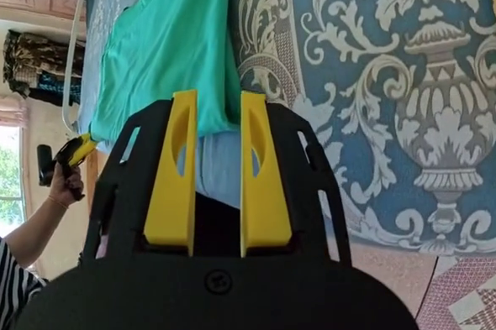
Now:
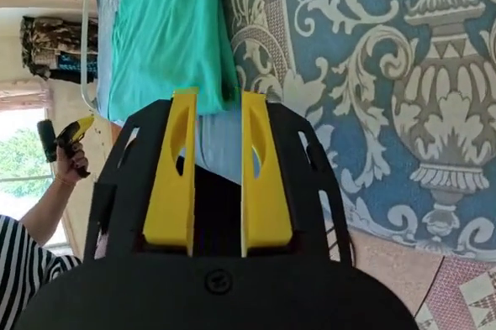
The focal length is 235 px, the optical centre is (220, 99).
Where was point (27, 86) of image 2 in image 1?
[4, 101]
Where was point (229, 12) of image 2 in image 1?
[237, 40]
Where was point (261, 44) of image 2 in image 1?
[270, 71]
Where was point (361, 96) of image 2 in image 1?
[368, 116]
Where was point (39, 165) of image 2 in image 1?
[7, 186]
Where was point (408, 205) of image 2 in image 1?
[414, 208]
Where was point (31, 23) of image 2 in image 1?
[16, 38]
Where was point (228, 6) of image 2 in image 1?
[236, 34]
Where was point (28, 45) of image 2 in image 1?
[10, 60]
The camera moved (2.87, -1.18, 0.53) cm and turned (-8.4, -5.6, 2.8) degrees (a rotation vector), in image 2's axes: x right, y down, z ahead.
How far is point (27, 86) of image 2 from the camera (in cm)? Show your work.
In image 1: (4, 101)
Lens distortion: too large to triangulate
Estimated depth ≈ 234.3 cm
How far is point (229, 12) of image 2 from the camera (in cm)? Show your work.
In image 1: (237, 40)
Lens distortion: small
Corrected for the turn = (237, 40) rotated by (8.4, 5.6, -2.8) degrees = (258, -1)
Parallax in x = 258 − 229 = 29 px
Pixels from centre = 258 − 220 = 38 px
Depth = (focal length × move right − pixels from centre × move ahead) / parallax = (235 × 2.87 − 38 × 0.53) / 29 = (674.45 − 20.14) / 29 = 654.31 / 29 = 22.6 cm
